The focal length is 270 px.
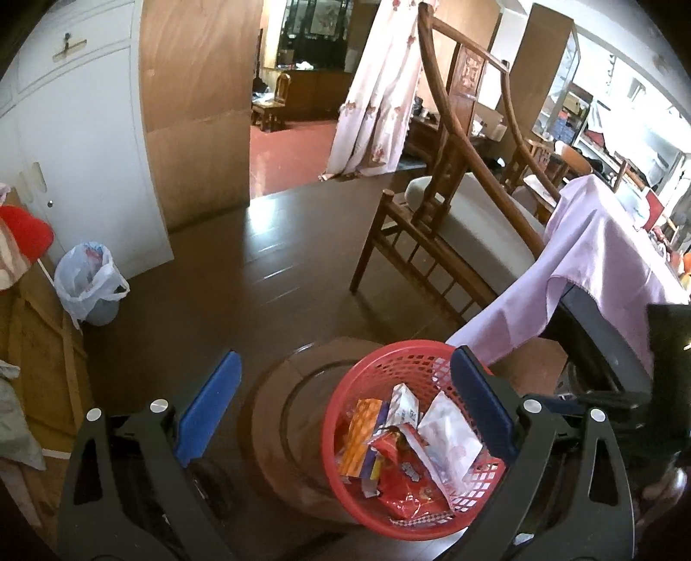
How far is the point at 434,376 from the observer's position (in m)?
0.293

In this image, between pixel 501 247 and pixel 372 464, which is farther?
pixel 501 247

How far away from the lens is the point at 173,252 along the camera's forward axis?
0.973 m

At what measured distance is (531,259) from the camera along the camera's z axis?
1.841 feet

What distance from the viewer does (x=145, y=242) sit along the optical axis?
79.2 centimetres

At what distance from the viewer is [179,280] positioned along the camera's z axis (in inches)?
35.03

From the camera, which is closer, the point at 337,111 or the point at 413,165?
the point at 413,165

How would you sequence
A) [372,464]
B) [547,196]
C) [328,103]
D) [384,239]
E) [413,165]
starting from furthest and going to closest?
[328,103], [413,165], [547,196], [384,239], [372,464]

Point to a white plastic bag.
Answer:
(91, 281)

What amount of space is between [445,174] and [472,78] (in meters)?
0.414

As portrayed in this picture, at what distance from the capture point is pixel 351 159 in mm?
1813

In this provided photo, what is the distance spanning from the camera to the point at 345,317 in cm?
95.0

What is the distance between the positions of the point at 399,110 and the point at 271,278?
1.415 meters

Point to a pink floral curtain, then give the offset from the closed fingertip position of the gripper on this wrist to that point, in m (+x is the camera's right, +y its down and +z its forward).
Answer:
(380, 95), offset (0.230, -1.223, 1.317)

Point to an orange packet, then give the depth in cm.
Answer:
(361,436), 25.5 cm

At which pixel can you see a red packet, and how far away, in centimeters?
(402, 466), 19.0 centimeters

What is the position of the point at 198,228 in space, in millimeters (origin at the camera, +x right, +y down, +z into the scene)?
(-696, -225, 1112)

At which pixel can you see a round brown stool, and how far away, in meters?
(294, 414), 0.351 meters

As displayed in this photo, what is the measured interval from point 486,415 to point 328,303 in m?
0.915

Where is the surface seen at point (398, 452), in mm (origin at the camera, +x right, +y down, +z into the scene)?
(46, 155, 193)

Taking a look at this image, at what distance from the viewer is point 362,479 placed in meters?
0.211

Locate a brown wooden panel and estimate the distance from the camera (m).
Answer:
(194, 108), 0.851 m

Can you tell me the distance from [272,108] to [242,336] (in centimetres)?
267.9
